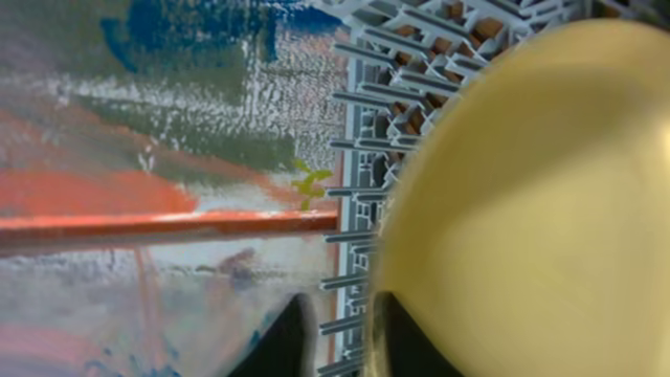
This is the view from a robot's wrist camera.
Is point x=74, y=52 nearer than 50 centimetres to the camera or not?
Yep.
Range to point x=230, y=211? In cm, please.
Roughly 45.2 centimetres from the viewpoint.
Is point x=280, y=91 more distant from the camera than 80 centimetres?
Nope.
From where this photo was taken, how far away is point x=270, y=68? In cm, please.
The depth is 45.2 centimetres.
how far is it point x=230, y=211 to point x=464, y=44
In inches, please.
Around 13.2 inches.
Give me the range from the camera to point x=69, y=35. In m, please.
It's 0.337 metres away.
